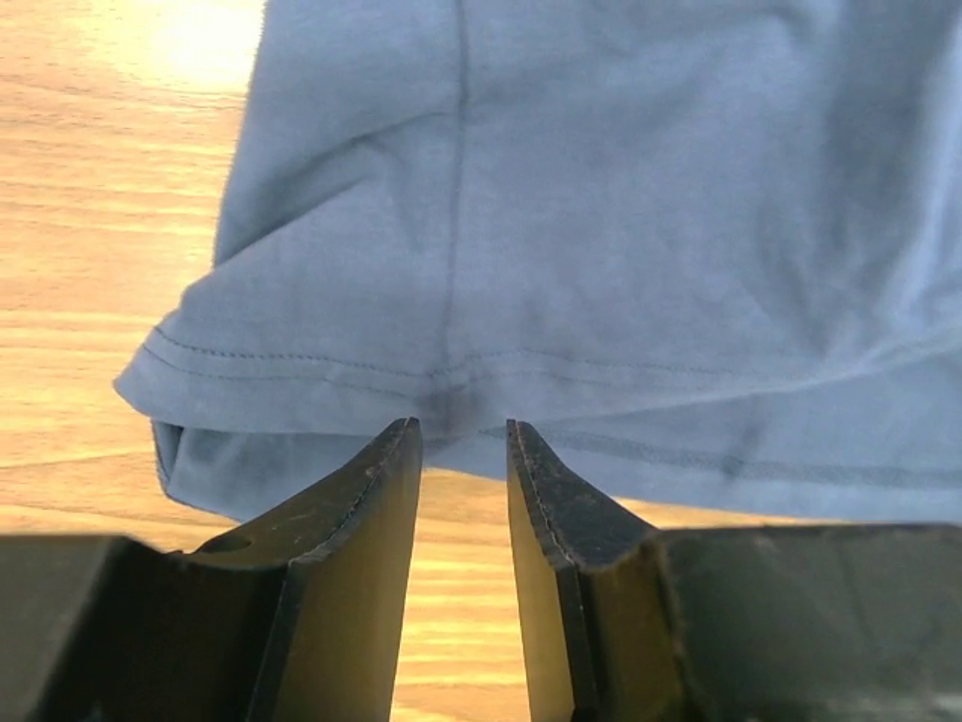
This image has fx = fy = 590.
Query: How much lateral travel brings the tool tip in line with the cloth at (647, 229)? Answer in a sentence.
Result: Lining my fingers up with the cloth at (647, 229) takes a sideways move of 0.050 m right.
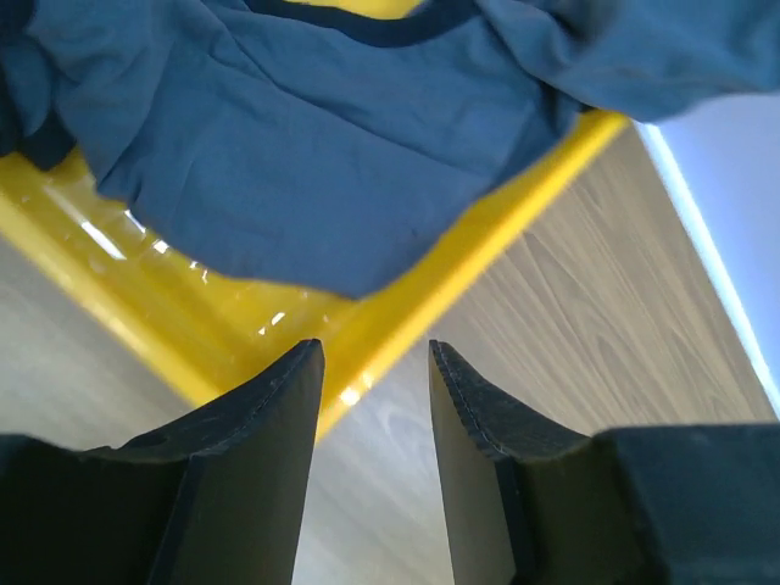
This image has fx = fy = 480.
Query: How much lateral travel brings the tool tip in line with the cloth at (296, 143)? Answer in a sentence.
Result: Lining my fingers up with the cloth at (296, 143) takes a sideways move of 0.046 m left.
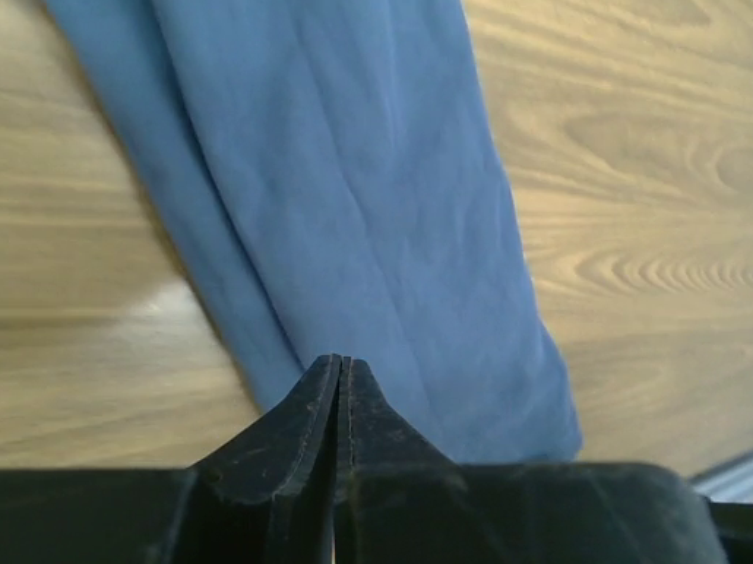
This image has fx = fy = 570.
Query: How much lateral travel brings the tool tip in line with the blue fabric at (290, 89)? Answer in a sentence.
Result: Lining my fingers up with the blue fabric at (290, 89) takes a sideways move of 0.016 m left.
